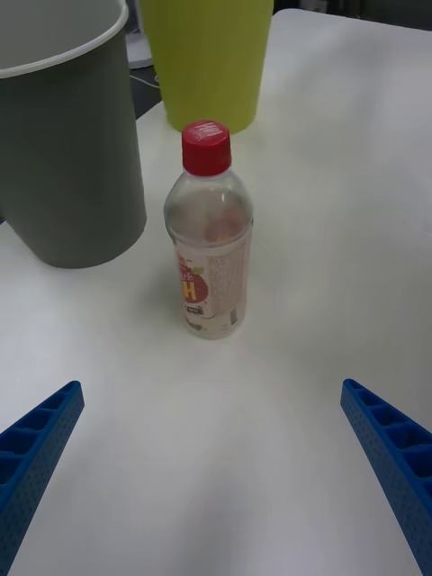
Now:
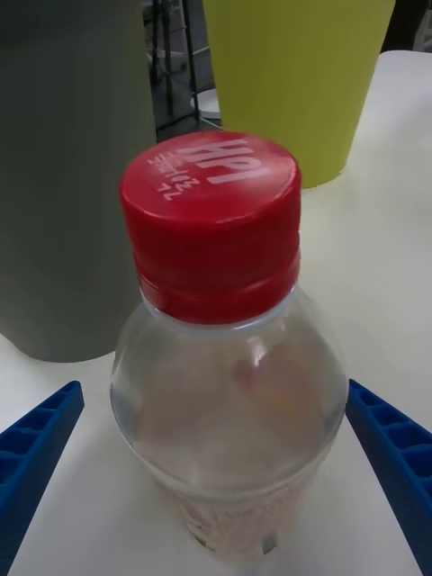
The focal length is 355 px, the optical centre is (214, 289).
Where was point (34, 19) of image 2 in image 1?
[94, 57]
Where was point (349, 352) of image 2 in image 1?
[268, 234]
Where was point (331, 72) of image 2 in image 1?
[237, 49]
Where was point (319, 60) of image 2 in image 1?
[229, 42]
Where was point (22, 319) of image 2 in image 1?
[65, 235]
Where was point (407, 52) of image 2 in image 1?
[296, 10]
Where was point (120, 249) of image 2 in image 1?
[124, 181]
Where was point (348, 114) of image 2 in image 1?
[253, 77]
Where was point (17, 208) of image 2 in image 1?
[75, 157]
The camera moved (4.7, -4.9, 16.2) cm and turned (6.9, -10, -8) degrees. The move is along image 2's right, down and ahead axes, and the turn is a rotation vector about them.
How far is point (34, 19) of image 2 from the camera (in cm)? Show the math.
In image 1: (94, 57)
Lens distortion: small
Corrected for the turn = (94, 57) rotated by (-6.9, 10, 8) degrees = (192, 112)
Disparity in x = 192 - 34 = 158 px
Pixels from centre = 192 - 214 = -22 px
Depth = (focal length * move right - pixels from centre * move ahead) / disparity = (355 * 4.7 - (-22) * 16.2) / 158 = (1668.5 - (-356.4)) / 158 = 2024.9 / 158 = 12.8 cm
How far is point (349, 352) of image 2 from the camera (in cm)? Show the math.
In image 1: (268, 234)
Lens distortion: small
Corrected for the turn = (268, 234) rotated by (-6.9, 10, 8) degrees = (337, 288)
Disparity in y = 288 - 352 = -64 px
Pixels from centre = 288 - 289 = -1 px
Depth = (focal length * move down - pixels from centre * move ahead) / disparity = (355 * (-4.9) - (-1) * 16.2) / (-64) = (-1739.5 - (-16.2)) / (-64) = -1723.3 / (-64) = 26.9 cm
